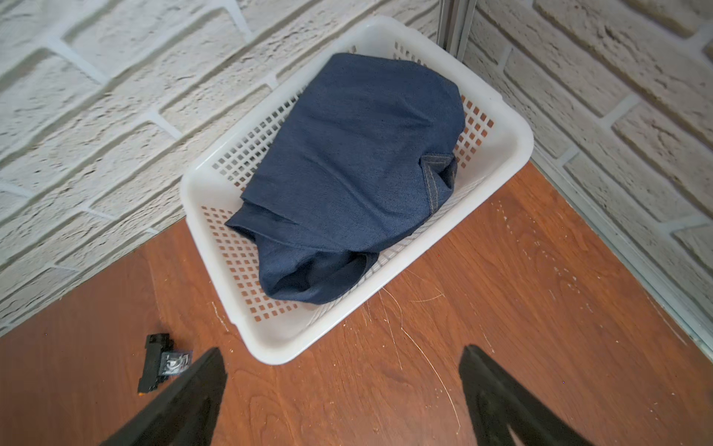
Pixel (493, 186) or pixel (632, 245), which one's closer?
a. pixel (493, 186)
b. pixel (632, 245)
=> a.
How far away does the trousers located at (347, 174) sit from the point where this was shot?
a. 11 inches
b. 7 inches
=> a.
Please verify whether the lens is less than 20 inches from pixel (450, 138).
a. Yes
b. No
=> a.
pixel (108, 298) or pixel (109, 194) nearer to camera
a. pixel (108, 298)
b. pixel (109, 194)
=> b.
Depth to pixel (56, 363), please.
a. 35 inches
b. 17 inches
=> b.
